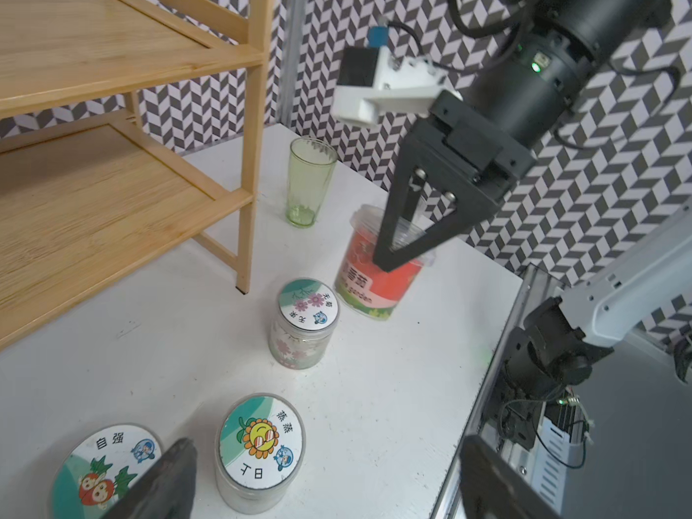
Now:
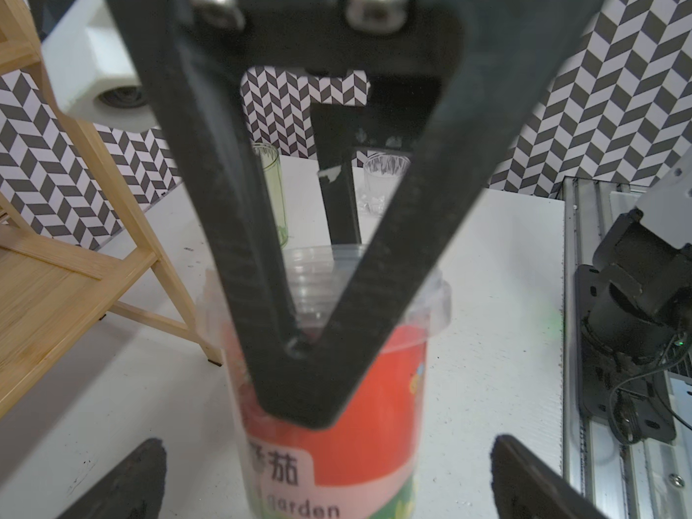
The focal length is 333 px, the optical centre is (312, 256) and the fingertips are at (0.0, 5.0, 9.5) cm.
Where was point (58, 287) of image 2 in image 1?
[183, 192]
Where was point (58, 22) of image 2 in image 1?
[347, 85]
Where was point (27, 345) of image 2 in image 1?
[167, 223]
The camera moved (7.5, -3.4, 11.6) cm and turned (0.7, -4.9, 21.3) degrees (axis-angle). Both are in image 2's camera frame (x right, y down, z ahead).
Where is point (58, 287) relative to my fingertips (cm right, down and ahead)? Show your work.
In image 1: (183, 192)
Lens distortion: small
Corrected for the turn = (183, 192) rotated by (-0.7, 4.9, -21.3) degrees = (201, 242)
Shift in x = 201 − 58 = 143 px
Pixels from centre = 201 − 312 = -111 px
Depth = (focal length × move right − pixels from centre × move ahead) ÷ shift = (333 × 7.5 − (-111) × 11.6) ÷ 143 = (2497.5 − (-1287.6)) ÷ 143 = 3785.1 ÷ 143 = 26.5 cm
Right of the camera ≈ -20.4 cm
Down from the camera ≈ 2.4 cm
From the fingertips = (right, down, depth) − fingertips = (-20.4, 2.4, 26.5) − (0.0, 5.0, 9.5) = (-20.4, -2.6, 17.0) cm
Would the fingertips close on that exact spot? no
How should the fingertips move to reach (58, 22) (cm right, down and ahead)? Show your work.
In image 1: (347, 85)
Lens distortion: small
Corrected for the turn = (347, 85) rotated by (-0.7, 4.9, -21.3) degrees = (311, 83)
Shift in x = 311 − 58 = 253 px
Pixels from centre = 311 − 312 = -1 px
Depth = (focal length × move right − pixels from centre × move ahead) ÷ shift = (333 × 7.5 − (-1) × 11.6) ÷ 253 = (2497.5 − (-11.6)) ÷ 253 = 2509.1 ÷ 253 = 9.9 cm
Right of the camera ≈ -7.6 cm
Down from the camera ≈ -6.6 cm
From the fingertips = (right, down, depth) − fingertips = (-7.6, -6.6, 9.9) − (0.0, 5.0, 9.5) = (-7.6, -11.6, 0.4) cm
Would the fingertips close on that exact spot? no
